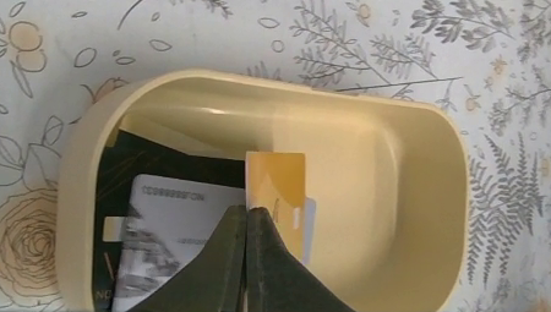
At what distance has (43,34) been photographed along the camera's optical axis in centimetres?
17.9

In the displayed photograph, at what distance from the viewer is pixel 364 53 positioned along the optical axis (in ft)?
0.907

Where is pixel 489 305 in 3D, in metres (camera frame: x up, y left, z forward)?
(-0.100, -0.143, 0.357)

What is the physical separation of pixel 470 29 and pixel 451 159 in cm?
11.3

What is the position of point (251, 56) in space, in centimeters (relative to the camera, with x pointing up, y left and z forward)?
(4.4, 1.1, 23.3)

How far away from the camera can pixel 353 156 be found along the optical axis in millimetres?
267

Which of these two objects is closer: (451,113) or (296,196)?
(296,196)

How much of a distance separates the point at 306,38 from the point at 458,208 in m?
0.113

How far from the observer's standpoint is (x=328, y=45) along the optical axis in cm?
26.1

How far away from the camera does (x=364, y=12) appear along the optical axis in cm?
27.5

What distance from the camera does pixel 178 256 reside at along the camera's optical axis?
18.7cm

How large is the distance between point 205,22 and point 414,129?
0.118m

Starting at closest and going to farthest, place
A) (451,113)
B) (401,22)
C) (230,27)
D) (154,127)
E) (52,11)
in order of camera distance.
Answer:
(52,11) < (154,127) < (230,27) < (401,22) < (451,113)

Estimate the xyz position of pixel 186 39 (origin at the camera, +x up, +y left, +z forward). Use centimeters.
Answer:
(4.7, 3.6, 21.3)

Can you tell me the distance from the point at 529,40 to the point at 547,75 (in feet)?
0.118

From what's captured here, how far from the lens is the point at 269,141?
0.770 feet

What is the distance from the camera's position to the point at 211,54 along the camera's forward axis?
220 millimetres

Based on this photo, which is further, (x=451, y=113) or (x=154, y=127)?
(x=451, y=113)

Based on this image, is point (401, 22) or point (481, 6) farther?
point (481, 6)

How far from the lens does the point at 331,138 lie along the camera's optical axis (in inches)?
10.08

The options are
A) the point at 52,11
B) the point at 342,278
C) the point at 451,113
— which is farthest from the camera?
the point at 451,113

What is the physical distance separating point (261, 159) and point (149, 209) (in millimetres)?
42

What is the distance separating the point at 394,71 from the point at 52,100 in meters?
0.183
